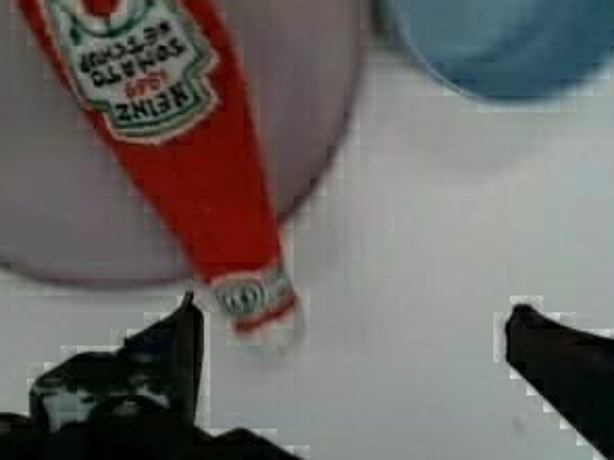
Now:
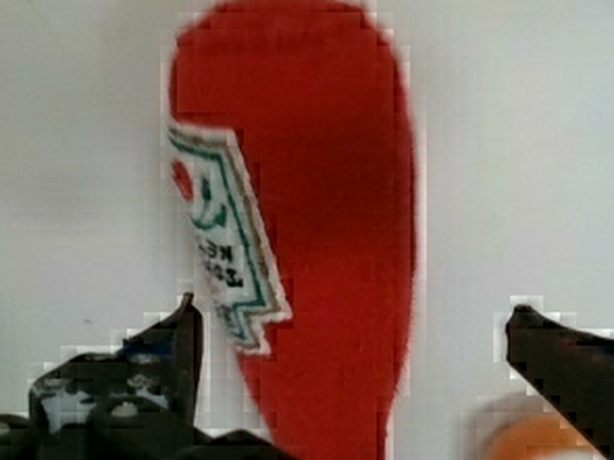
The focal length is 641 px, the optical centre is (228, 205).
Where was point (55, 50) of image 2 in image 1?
out of view
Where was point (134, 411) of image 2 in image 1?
on the gripper
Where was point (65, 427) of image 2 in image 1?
on the gripper
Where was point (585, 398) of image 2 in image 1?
on the gripper
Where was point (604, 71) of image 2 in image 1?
out of view
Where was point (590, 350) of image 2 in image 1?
on the gripper
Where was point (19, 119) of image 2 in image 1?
out of view
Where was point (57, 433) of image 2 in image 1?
on the gripper
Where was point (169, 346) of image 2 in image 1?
on the gripper
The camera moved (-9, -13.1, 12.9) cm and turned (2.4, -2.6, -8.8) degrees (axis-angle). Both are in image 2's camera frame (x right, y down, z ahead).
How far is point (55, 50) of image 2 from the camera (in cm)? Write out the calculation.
In image 1: out of view, so can't triangulate
Depth ≈ 21.2 cm
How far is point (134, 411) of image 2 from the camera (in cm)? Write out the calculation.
In image 1: it moves with the camera, so can't triangulate
Depth ≈ 10.0 cm
